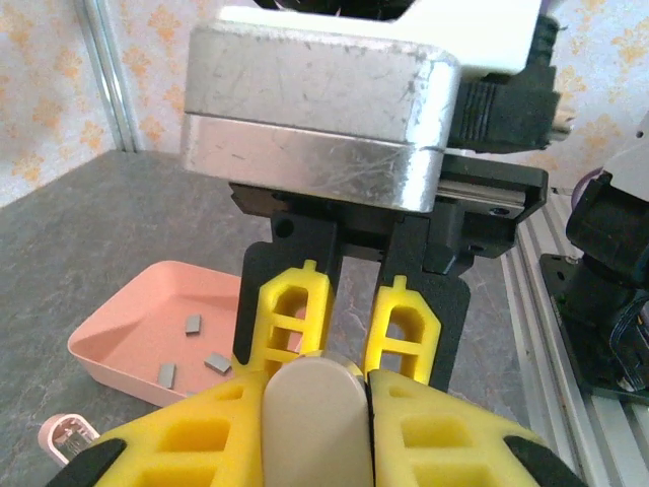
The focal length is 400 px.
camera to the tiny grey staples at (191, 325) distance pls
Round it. 39 centimetres
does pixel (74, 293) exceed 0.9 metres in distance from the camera no
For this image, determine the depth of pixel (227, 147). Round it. 7 centimetres
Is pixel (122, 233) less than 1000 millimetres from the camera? yes
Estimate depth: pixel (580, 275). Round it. 39 centimetres
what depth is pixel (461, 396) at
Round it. 33 centimetres
